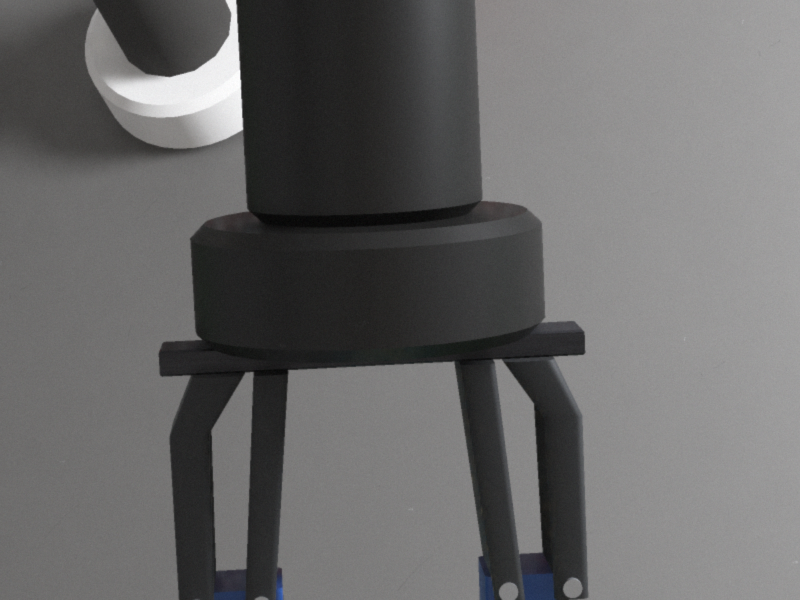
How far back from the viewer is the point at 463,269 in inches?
18.73

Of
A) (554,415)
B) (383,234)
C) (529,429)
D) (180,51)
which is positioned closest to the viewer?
(383,234)

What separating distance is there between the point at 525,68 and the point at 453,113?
0.488 m

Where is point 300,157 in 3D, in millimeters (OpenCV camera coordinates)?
(-22, -31, 483)

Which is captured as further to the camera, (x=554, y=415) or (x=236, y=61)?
(x=236, y=61)

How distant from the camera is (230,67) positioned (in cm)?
96.2

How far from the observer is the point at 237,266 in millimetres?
481

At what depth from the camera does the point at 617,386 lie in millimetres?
892

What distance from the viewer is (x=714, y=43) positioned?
95.6 centimetres

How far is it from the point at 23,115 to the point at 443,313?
580 millimetres

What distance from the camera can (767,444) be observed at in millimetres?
867

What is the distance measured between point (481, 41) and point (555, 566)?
504 mm

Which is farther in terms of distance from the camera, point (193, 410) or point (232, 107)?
point (232, 107)

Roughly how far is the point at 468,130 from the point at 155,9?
0.452m

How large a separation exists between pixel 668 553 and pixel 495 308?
15.55 inches

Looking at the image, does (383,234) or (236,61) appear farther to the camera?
(236,61)

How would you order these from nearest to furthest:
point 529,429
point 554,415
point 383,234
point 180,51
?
1. point 383,234
2. point 554,415
3. point 529,429
4. point 180,51

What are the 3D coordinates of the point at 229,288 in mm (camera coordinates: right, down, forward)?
(-38, -3, 484)

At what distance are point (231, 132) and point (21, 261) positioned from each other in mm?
110

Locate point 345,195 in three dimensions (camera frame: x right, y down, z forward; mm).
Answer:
(-12, -23, 481)

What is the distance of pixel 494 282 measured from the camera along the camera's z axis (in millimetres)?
481

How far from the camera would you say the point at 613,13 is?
3.196ft

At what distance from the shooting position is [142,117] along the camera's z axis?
96.7 cm
